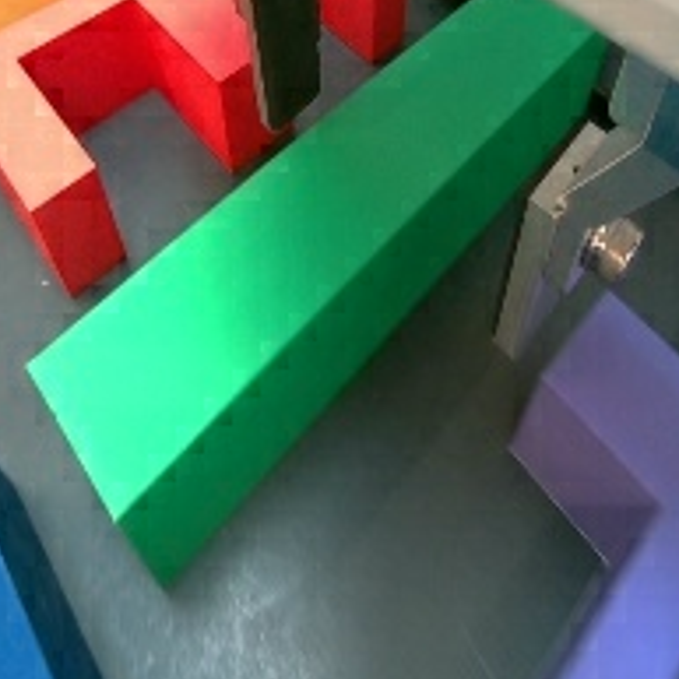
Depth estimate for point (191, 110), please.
7.9 inches
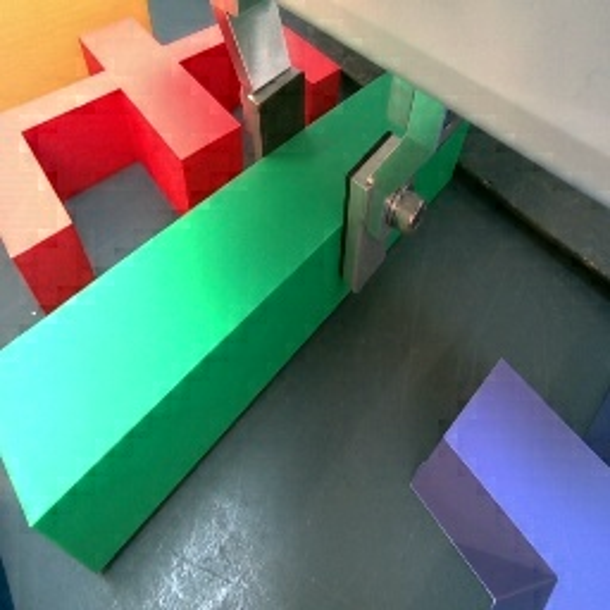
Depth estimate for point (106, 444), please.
3.7 inches
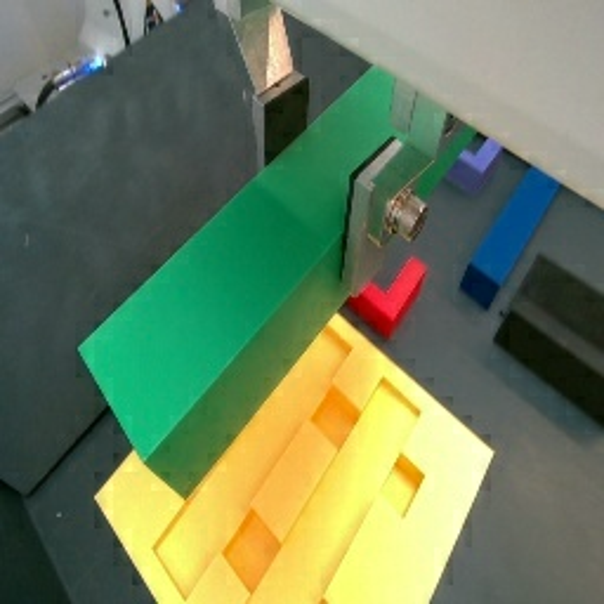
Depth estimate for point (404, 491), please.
12.1 inches
